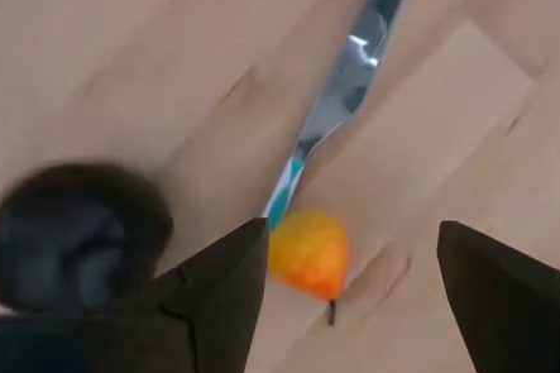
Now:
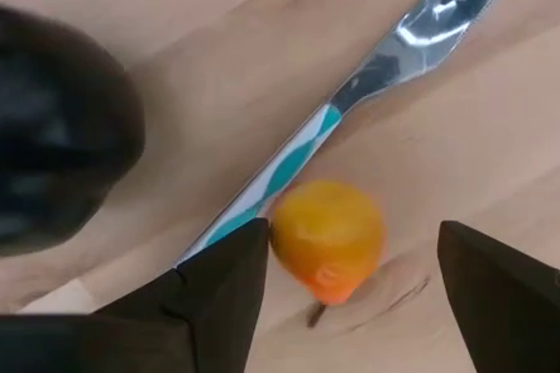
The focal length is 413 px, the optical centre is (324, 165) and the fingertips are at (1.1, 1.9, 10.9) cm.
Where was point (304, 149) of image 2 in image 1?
[284, 193]
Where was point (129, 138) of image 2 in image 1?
[160, 223]
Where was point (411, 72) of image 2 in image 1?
[343, 117]
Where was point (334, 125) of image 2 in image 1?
[300, 170]
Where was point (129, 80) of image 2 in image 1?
[151, 184]
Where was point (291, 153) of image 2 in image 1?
[275, 199]
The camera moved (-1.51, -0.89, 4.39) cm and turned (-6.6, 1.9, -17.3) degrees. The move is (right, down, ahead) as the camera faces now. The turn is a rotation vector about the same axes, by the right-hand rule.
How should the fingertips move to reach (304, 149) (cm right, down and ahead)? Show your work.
Match in image 1: (284, 193)
Lens distortion: small
With the camera's turn undone = (284, 193) rotated by (6.6, -1.9, 17.3) degrees = (271, 131)
Parallax in x = 271 - 304 = -33 px
Pixels from centre = 271 - 324 = -53 px
Depth = (focal length × move right - pixels from centre × move ahead) / parallax = (413 × (-1.51) - (-53) × 4.39) / (-33) = (-623.63 - (-232.67)) / (-33) = -390.96 / (-33) = 11.8 cm
Right of the camera = (x - centre x) × depth / focal length = (304 - 324) × 11.8 / 413 = -0.6 cm
Down from the camera = (y - centre y) × depth / focal length = (149 - 165) × 11.8 / 413 = -0.5 cm
Offset = (right, down, depth) - fingertips = (-0.6, -0.5, 11.8) - (1.1, 1.9, 10.9) = (-1.7, -2.4, 0.9) cm
Would closing now pinch that exact spot? no
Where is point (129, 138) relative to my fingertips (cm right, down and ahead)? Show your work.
Match in image 1: (160, 223)
Lens distortion: small
With the camera's turn undone = (160, 223) rotated by (6.6, -1.9, 17.3) degrees = (142, 122)
Parallax in y = 122 - 138 = -16 px
Pixels from centre = 122 - 165 = -43 px
Depth = (focal length × move down - pixels from centre × move ahead) / parallax = (413 × (-0.89) - (-43) × 4.39) / (-16) = (-367.57 - (-188.77)) / (-16) = -178.8 / (-16) = 11.2 cm
Right of the camera = (x - centre x) × depth / focal length = (129 - 324) × 11.2 / 413 = -5.3 cm
Down from the camera = (y - centre y) × depth / focal length = (138 - 165) × 11.2 / 413 = -0.7 cm
Offset = (right, down, depth) - fingertips = (-5.3, -0.7, 11.2) - (1.1, 1.9, 10.9) = (-6.4, -2.6, 0.3) cm
Would closing now pinch that exact spot? no
